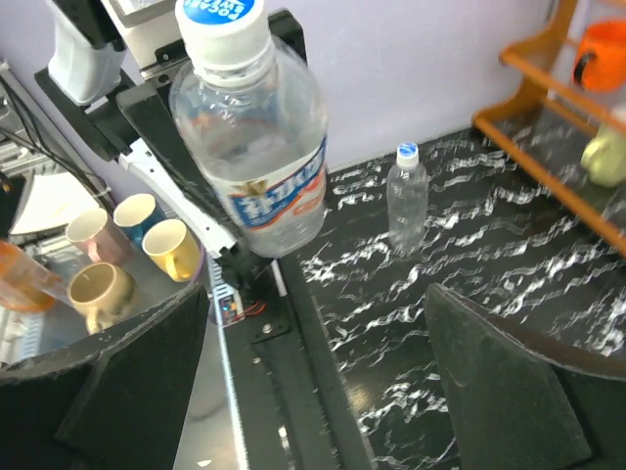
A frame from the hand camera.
### Which way do you tap the bottle at column 248, row 108, left or right in this view, to close the gap between it and the white cap at column 407, row 157? Format: JSON
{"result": "right"}

### Which would a lidar pulse from the camera bounce back from later: the bottle at column 248, row 108 or the white cap at column 407, row 157? Format: JSON
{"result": "the white cap"}

### Which should a helper touch first if told to work through the objects from left to right in this photo, the white cap at column 407, row 157 or the bottle at column 248, row 108? Format: JSON
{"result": "the bottle"}

### With only the camera's flash as light, would the bottle at column 248, row 108 receive more flash light than the white cap at column 407, row 157? Format: JSON
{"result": "yes"}

